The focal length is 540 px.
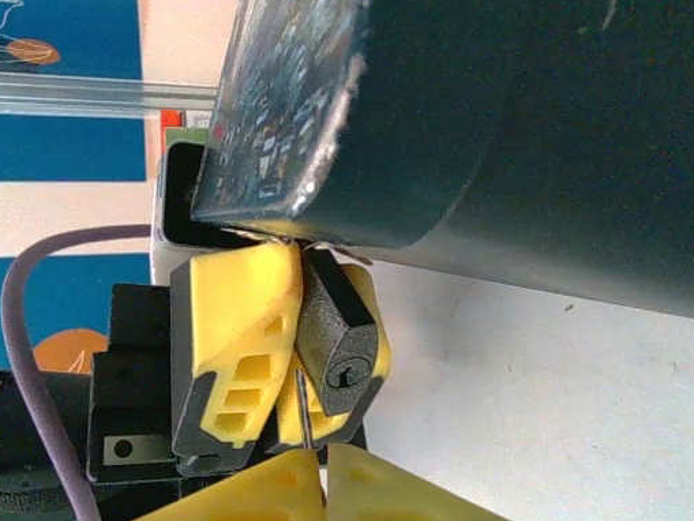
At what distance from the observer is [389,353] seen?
0.494 ft

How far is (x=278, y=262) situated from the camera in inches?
5.19

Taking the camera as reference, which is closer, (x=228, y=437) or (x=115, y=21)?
(x=228, y=437)

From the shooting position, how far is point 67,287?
73.6 centimetres

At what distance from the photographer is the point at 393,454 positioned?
0.933 feet

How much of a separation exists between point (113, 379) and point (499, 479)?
0.465ft

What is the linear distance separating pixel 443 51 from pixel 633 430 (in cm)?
12.9

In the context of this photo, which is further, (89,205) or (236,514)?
(89,205)

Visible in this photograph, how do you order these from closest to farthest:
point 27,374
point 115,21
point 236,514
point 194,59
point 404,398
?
point 236,514 < point 27,374 < point 404,398 < point 115,21 < point 194,59

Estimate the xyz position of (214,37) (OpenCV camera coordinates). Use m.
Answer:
(-0.168, -0.281, 0.678)

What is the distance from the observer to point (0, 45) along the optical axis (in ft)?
2.152

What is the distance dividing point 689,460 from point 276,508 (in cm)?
10.7

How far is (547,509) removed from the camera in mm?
171

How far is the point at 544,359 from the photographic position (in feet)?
0.567

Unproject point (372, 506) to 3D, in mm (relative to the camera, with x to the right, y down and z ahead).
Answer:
(3, 33, 71)

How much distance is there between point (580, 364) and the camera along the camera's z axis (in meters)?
0.158

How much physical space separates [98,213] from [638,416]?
0.771 meters
